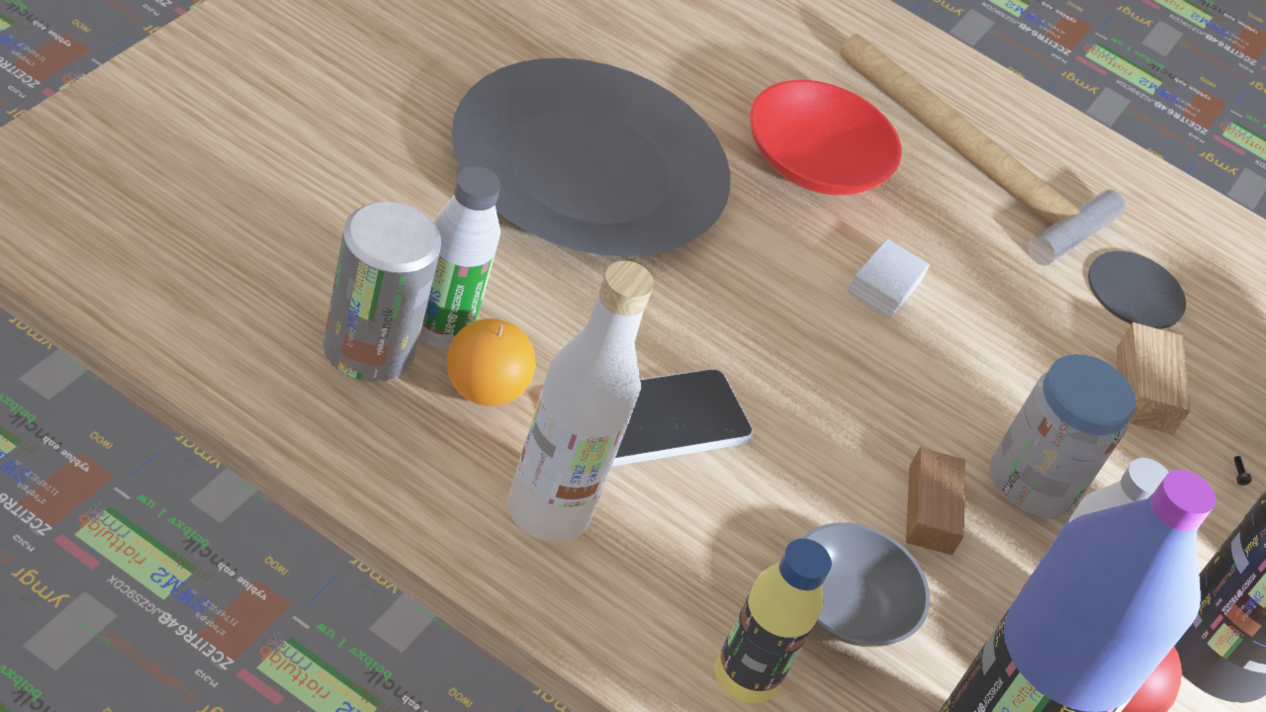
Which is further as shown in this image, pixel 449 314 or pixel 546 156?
pixel 546 156

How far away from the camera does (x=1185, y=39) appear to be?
137.92 inches

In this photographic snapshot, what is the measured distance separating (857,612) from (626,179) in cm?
43.0

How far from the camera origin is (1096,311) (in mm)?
1602

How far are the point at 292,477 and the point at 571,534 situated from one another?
0.192 meters

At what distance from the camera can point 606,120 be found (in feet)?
5.271

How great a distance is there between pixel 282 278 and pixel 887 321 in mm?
477

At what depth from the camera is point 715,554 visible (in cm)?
133.5

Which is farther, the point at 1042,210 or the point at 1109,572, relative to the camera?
the point at 1042,210

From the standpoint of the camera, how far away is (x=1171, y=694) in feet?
4.195

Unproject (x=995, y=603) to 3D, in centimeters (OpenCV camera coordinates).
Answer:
(25.8, 17.6, 136.7)

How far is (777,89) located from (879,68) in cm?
12.3

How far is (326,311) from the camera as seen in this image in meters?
1.396

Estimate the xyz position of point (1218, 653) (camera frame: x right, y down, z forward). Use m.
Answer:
(0.405, 0.206, 1.333)

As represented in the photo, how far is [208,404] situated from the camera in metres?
1.314

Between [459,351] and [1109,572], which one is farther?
[459,351]

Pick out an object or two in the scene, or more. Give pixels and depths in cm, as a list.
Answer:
- coaster (1136, 290): 162.7 cm
- bowl (824, 137): 166.1 cm

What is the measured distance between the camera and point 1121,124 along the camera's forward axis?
3.281 m
